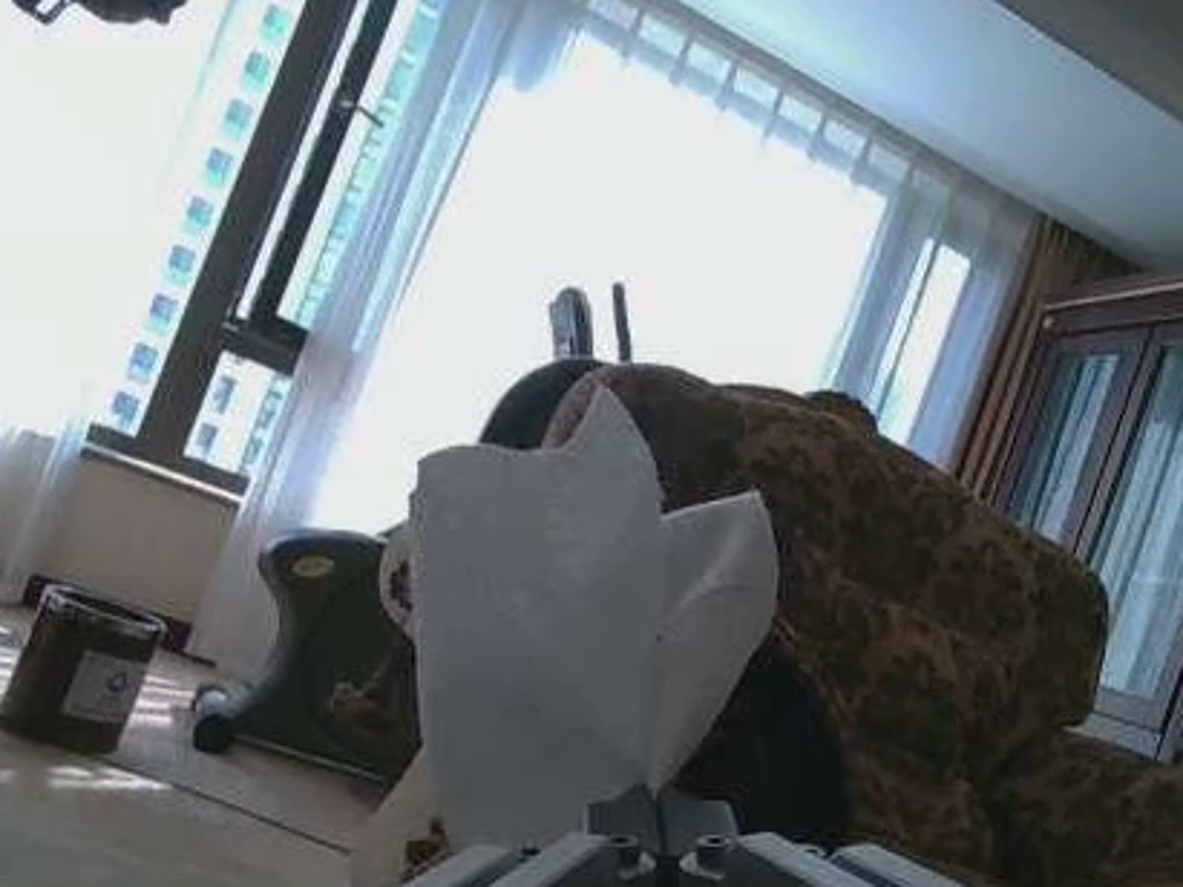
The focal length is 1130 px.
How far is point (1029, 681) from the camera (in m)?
1.69
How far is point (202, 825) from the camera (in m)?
1.89
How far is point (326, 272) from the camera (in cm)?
322.8
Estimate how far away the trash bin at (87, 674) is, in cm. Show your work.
Real size ≈ 20.5 cm
Endpoints: (24, 650), (137, 694)
Apparent size = √((137 - 24)² + (694 - 650)²) = 121 px
Depth = focal length · real size / apparent size = 1130 · 20.5 / 121 = 191.4 cm
